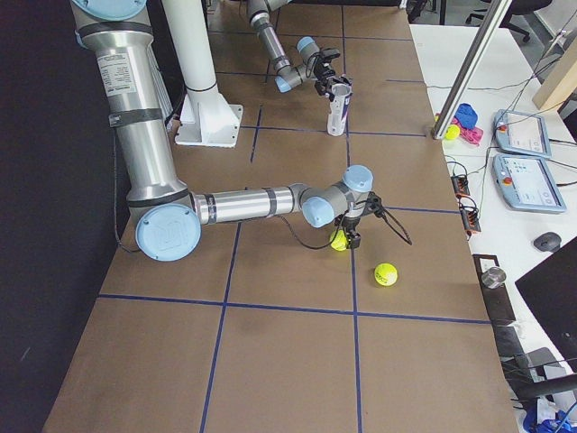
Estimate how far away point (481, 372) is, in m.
0.91
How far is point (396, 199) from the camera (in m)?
1.26
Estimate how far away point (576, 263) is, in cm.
79.4
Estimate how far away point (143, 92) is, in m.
0.58
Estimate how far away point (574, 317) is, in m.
0.82
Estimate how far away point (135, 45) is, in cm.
56.1
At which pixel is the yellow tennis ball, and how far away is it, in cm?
(386, 273), 101.9 cm
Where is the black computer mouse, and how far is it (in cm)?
(548, 241), 124.8 cm
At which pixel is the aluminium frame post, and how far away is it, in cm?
(488, 33), 105.9 cm
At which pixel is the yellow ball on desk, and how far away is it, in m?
(453, 133), 1.549 m
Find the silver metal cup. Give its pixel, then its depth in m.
(493, 277), 1.088 m
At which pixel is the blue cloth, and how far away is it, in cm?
(465, 114), 168.1 cm
